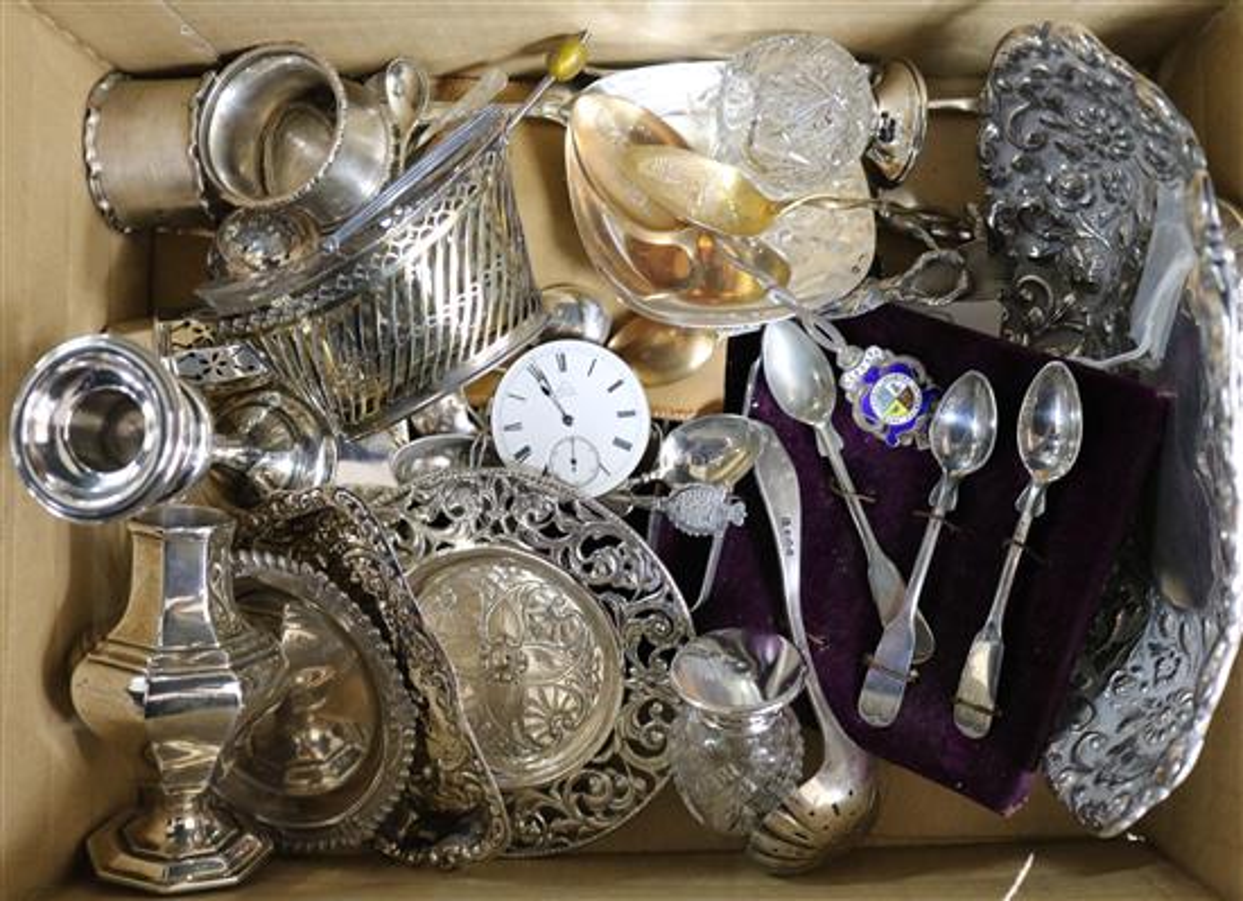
<question>How far does the silver ladle seen at x=846, y=762 extend at its longest? Use centimetres.</question>
<answer>13.0 centimeters</answer>
<question>Would the silver pepper pot go between two walls 13 centimeters apart? Reply YES or NO.</question>
<answer>YES</answer>
<question>Let me know the length of the silver teaspoon seen at x=1045, y=468. Use centimetres.</question>
<answer>11.0 centimeters</answer>
<question>Determine the physical width of the purple velvet lined case. Use centimetres.</question>
<answer>12.7 centimeters</answer>
<question>What's your best estimate of how long the silver pepper pot is? Use centimetres.</question>
<answer>10.9 centimeters</answer>
<question>What distance is the silver teaspoon seen at x=1045, y=468 from the camera at? Use centimetres.</question>
<answer>57.8 centimeters</answer>
